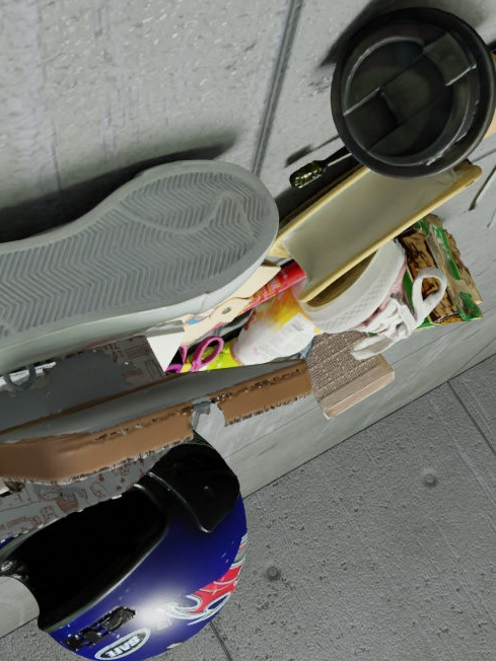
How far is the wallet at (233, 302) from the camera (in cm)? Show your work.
Opposite edges: (180, 336), (280, 268)
True span across the view ≈ 10.0 cm
Span in the image = √((280 − 180)² + (336 − 268)²) = 121 px
Focal length ≈ 930 px
Distance = focal length × true span / span in the image = 930 × 10.0 / 121 = 76.9 cm
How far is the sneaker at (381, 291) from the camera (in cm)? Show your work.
Opposite edges: (303, 309), (447, 278)
True span across the view ≈ 13.0 cm
Span in the image = √((447 − 303)² + (309 − 278)²) = 147 px
Distance = focal length × true span / span in the image = 930 × 13.0 / 147 = 82.2 cm
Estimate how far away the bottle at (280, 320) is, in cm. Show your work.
Opposite edges: (232, 356), (306, 314)
True span across the view ≈ 8.1 cm
Span in the image = √((306 − 232)² + (356 − 314)²) = 85 px
Distance = focal length × true span / span in the image = 930 × 8.1 / 85 = 88.6 cm
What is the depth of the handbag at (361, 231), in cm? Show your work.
Opposite edges: (298, 297), (478, 166)
True span across the view ≈ 17.8 cm
Span in the image = √((478 − 298)² + (297 − 166)²) = 223 px
Distance = focal length × true span / span in the image = 930 × 17.8 / 223 = 74.2 cm
